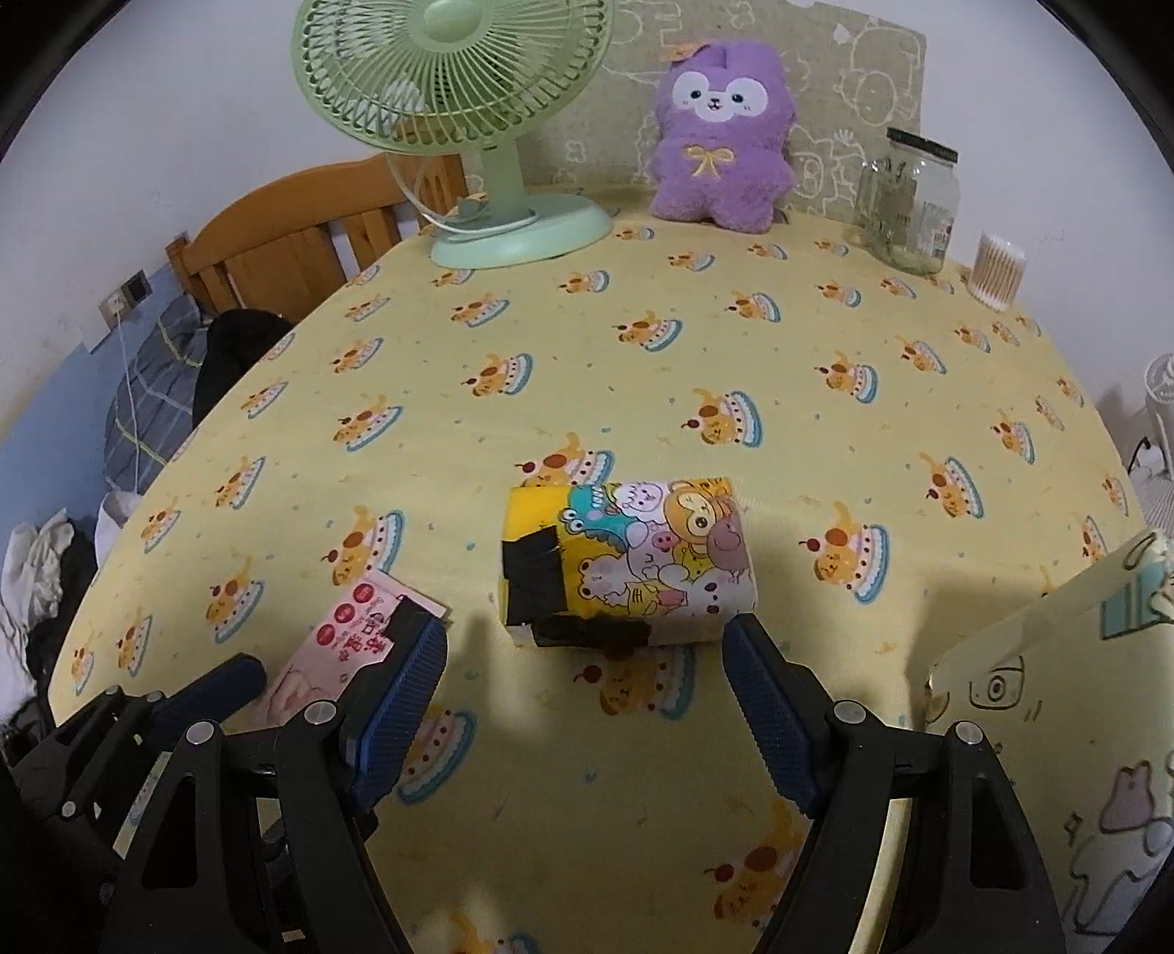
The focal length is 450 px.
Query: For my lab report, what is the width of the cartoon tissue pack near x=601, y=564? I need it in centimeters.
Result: ~5.0 cm
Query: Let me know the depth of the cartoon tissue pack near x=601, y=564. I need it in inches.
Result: ~5.0 in
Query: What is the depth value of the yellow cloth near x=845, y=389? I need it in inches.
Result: ~8.0 in
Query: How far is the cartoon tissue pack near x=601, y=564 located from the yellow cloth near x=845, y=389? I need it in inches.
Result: ~6.7 in
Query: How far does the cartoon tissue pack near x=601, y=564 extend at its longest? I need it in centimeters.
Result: ~7.2 cm
